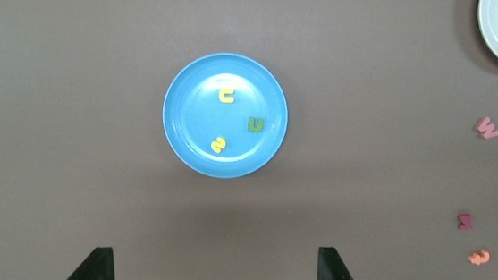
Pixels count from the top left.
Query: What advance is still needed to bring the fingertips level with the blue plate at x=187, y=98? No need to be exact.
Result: Approximately 40 centimetres.
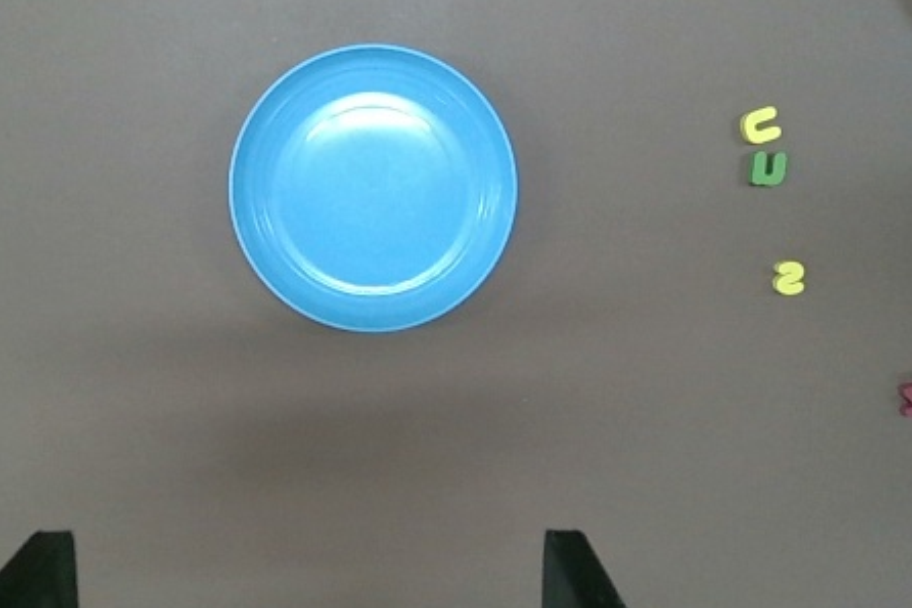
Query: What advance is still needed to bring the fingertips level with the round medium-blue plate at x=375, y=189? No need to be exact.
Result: Approximately 41 centimetres.
